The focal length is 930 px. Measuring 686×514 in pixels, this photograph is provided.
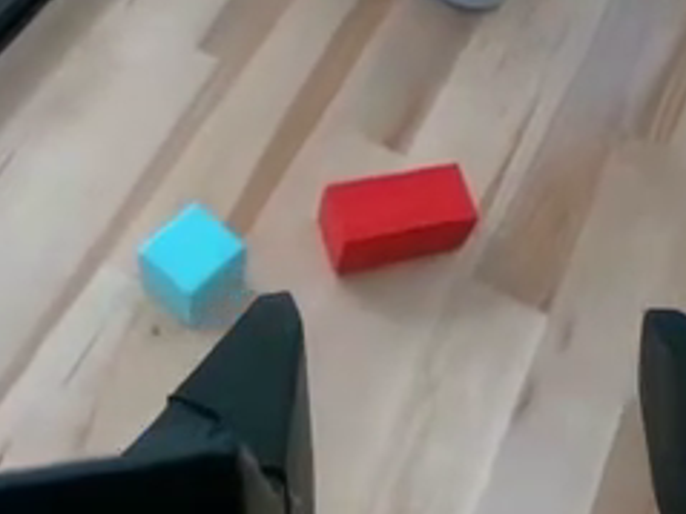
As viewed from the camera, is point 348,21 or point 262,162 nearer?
point 262,162

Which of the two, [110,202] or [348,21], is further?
[348,21]

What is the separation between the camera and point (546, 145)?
45.1 cm

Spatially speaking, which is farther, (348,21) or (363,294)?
(348,21)

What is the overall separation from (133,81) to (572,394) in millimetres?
242

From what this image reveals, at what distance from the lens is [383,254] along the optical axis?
0.399 m

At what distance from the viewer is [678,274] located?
16.72 inches

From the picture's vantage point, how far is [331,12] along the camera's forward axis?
47.2cm

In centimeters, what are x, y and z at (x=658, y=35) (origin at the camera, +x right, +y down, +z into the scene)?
(17.7, -12.3, 49.5)

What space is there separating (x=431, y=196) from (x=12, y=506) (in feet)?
1.172

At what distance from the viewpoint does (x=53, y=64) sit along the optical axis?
43.7cm

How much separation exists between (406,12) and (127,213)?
0.178 meters

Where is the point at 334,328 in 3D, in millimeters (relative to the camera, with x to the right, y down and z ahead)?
(-2, 29, 394)

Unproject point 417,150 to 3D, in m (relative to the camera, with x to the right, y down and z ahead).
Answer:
(0.037, -0.051, 0.439)

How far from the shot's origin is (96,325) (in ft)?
1.256

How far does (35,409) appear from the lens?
0.365m

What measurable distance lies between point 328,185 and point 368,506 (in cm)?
14.3

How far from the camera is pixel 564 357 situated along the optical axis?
398mm

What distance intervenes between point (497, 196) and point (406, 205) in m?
0.062

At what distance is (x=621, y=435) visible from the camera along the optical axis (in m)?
0.385

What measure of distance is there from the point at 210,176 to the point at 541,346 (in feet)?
0.533
